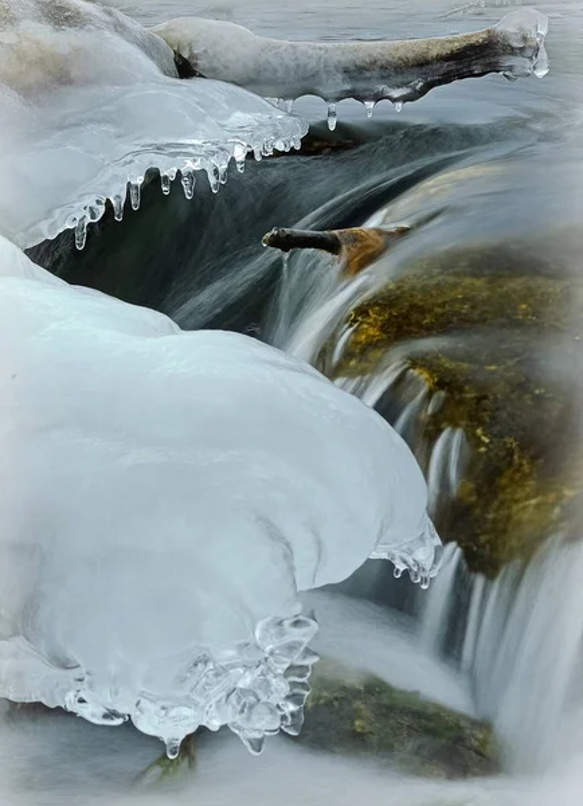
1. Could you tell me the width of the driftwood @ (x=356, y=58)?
0.07 m
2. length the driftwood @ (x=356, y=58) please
0.44 m
